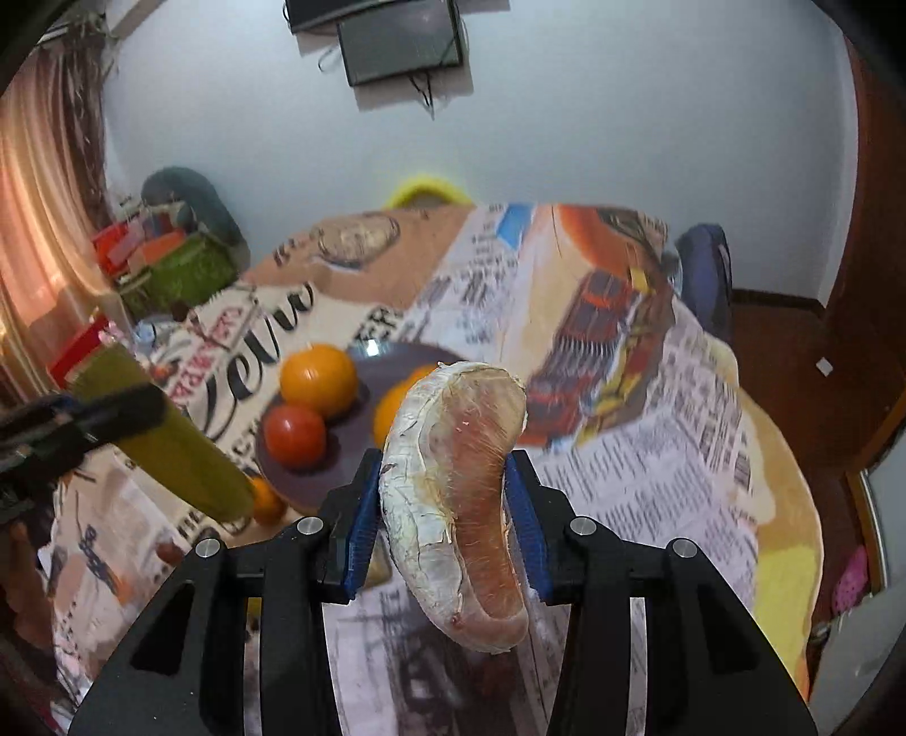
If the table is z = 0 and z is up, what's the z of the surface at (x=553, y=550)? 0.130 metres
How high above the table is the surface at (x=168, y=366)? 0.029 metres
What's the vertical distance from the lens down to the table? 0.211 metres
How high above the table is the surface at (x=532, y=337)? 0.000 metres
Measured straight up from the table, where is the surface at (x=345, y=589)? 0.138 metres
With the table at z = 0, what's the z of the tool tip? 0.096 metres
